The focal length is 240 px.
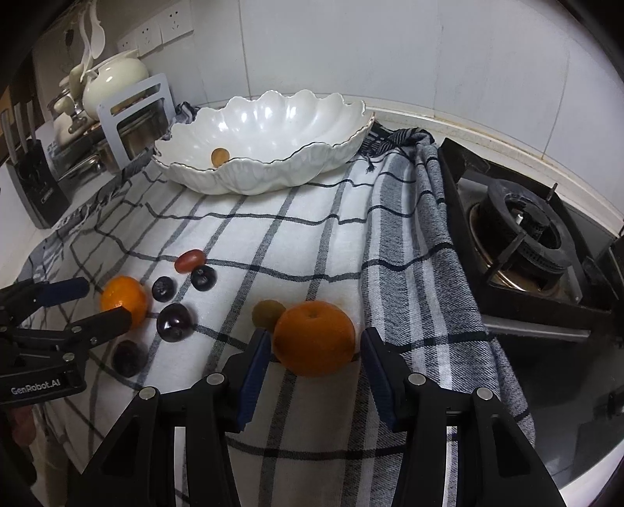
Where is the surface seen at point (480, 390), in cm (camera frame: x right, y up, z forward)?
(5.8, -4.3, 6.1)

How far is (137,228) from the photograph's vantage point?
233mm

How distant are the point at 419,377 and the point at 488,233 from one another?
170 mm

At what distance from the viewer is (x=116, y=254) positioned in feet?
0.656

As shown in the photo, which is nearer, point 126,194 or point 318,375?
point 318,375

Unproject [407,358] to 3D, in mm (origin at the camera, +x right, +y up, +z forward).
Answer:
(57, -56, 133)

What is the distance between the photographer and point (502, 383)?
10.0 cm

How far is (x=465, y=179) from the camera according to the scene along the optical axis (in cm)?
25.0

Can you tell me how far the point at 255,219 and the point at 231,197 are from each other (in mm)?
54

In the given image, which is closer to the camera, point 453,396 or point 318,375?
point 453,396

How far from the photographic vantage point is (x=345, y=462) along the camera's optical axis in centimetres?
9.5

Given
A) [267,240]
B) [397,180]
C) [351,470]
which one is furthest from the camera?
[397,180]

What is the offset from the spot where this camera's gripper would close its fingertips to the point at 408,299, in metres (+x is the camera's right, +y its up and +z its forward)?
(0.064, 0.014, 0.030)

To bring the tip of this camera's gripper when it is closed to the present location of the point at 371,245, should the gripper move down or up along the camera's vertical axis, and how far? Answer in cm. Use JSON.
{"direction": "up", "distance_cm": 5.4}

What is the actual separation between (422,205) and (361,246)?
0.208 feet

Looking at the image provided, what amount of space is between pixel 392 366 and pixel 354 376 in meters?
0.061

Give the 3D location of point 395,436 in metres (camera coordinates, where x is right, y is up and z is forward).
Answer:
(0.045, -0.095, 0.106)

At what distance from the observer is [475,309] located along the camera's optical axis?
0.118 m

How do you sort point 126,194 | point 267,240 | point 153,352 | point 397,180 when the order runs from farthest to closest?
point 126,194, point 397,180, point 267,240, point 153,352

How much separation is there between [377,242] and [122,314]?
0.194 metres

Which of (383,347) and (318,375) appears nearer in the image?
(383,347)

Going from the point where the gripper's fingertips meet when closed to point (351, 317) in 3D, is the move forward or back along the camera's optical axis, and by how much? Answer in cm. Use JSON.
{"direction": "forward", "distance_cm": 3.1}

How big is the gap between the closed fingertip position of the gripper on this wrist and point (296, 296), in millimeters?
50

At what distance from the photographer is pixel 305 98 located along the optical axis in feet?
1.085

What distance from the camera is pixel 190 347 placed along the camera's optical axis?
15.0 cm

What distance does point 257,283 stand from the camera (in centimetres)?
18.2
